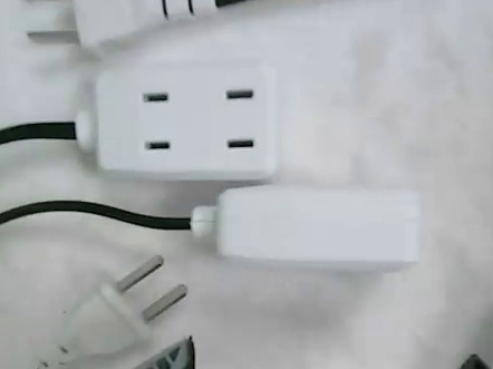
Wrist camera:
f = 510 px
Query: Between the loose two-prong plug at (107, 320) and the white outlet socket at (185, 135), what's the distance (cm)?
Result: 5.3
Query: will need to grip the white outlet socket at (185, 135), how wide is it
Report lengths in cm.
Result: 2.7
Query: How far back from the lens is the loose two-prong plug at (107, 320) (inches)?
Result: 5.4
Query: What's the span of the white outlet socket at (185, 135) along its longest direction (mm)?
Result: 44
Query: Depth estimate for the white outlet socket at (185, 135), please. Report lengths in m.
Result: 0.123
